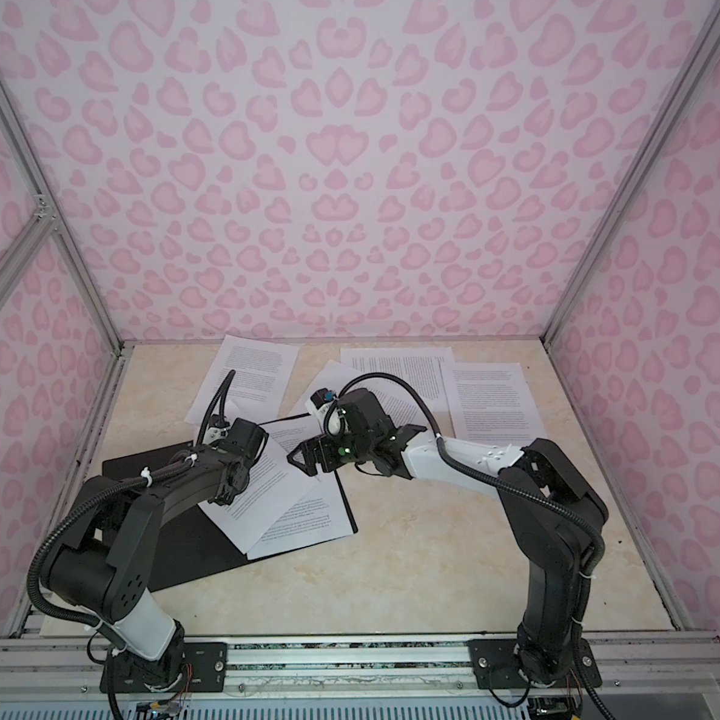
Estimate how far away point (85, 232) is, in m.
1.014
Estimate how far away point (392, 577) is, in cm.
84.7
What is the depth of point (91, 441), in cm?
106.6
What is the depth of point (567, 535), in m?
0.498
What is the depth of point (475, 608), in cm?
81.1
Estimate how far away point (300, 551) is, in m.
0.873
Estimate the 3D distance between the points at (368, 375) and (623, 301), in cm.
62.9
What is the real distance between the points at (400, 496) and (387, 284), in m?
0.517
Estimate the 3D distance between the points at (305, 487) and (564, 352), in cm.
81.1
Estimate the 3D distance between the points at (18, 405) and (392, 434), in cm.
71.7
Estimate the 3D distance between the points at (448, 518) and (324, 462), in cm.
31.0
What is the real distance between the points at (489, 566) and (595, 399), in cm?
52.4
